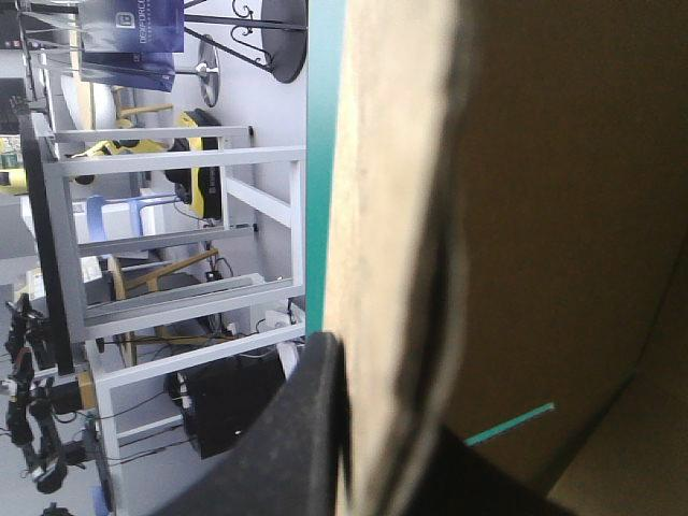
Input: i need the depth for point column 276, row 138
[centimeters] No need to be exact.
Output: 282
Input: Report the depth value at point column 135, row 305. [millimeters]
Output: 2266
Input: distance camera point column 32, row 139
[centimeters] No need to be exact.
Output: 169
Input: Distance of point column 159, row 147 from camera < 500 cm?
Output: yes
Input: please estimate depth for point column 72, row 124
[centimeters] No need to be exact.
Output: 363
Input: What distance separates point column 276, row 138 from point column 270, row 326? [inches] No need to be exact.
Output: 39
